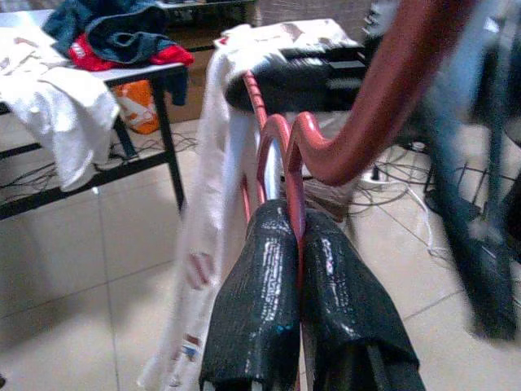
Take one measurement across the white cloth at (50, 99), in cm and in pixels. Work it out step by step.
Physical span ≈ 14.9 cm
Edge pixels: (20, 121), (88, 73)
Span in the image = √((88 − 20)² + (121 − 73)²) = 83 px
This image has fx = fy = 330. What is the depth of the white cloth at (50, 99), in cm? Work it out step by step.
Depth = focal length × physical span / span in the image = 330 × 14.9 / 83 = 59.2 cm
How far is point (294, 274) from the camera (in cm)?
6.6
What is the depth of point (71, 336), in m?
0.92
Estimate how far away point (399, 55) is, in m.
0.07
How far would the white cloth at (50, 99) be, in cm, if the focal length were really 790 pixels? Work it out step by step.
Depth = focal length × physical span / span in the image = 790 × 14.9 / 83 = 141.8 cm
